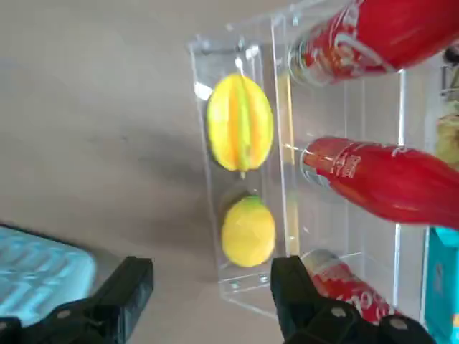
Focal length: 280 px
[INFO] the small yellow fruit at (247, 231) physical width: 6.3 cm.
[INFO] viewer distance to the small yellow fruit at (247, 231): 31.5 cm.
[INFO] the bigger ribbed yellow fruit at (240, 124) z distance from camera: 27.7 cm.
